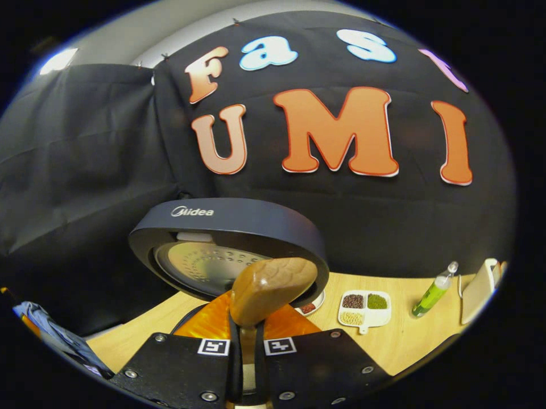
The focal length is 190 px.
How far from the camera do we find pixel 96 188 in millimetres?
545

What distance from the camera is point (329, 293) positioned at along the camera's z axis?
488mm

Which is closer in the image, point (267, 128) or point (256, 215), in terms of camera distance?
point (256, 215)

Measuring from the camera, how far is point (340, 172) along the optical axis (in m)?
0.533

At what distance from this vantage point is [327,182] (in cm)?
56.0

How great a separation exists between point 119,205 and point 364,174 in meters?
1.010

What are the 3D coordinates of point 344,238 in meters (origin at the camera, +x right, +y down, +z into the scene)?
(0.252, 0.131, 0.590)

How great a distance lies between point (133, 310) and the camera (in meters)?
0.642

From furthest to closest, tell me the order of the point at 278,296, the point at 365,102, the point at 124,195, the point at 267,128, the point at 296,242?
the point at 124,195
the point at 267,128
the point at 365,102
the point at 296,242
the point at 278,296

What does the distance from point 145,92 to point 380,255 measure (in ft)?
4.513

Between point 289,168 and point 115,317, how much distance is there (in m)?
1.186

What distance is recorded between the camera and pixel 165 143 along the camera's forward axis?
2.317ft

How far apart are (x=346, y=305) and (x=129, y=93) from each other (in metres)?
1.465

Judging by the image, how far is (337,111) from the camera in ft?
1.520

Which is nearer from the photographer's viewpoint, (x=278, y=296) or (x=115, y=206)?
(x=278, y=296)

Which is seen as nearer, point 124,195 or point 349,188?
point 349,188

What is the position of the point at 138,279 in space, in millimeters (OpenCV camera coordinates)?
(-750, 493, 753)

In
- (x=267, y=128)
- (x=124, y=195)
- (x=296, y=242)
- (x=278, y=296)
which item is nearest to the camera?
(x=278, y=296)

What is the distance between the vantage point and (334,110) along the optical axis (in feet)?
1.530

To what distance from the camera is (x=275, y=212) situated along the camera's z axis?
13.0cm

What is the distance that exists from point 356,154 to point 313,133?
0.150m

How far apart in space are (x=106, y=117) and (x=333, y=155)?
107.6 centimetres

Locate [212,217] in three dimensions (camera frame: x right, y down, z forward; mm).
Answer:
(-40, 10, 117)
